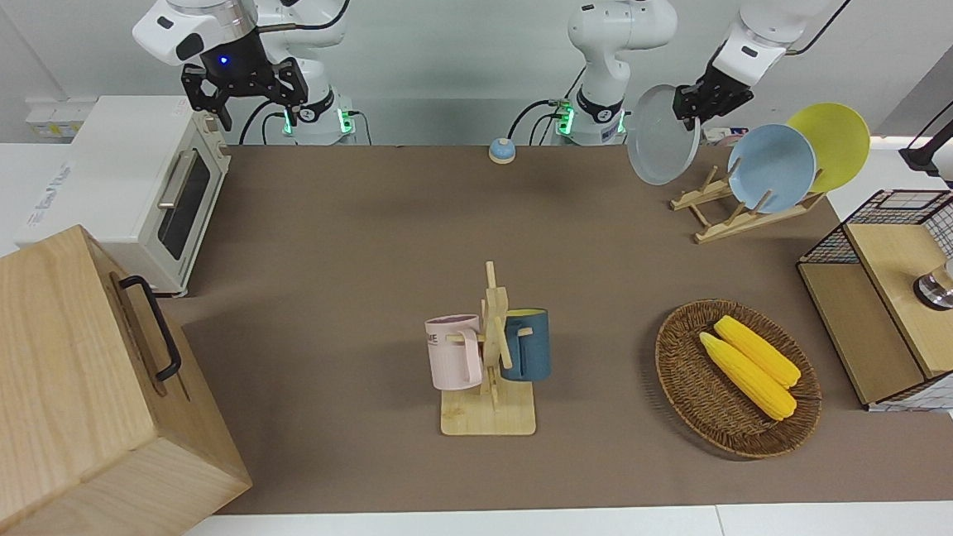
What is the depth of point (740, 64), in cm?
68.9
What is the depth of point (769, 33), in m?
0.676
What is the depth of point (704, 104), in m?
0.824
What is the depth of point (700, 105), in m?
0.838
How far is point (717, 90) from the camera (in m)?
0.805
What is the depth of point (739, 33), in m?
0.700
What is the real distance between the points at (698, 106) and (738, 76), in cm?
14.6
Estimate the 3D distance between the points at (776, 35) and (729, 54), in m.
0.059
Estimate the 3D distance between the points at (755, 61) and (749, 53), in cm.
1.4
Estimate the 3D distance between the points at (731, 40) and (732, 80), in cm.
7.6
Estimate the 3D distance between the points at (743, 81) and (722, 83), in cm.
7.6
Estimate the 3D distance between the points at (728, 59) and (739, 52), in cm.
1.9
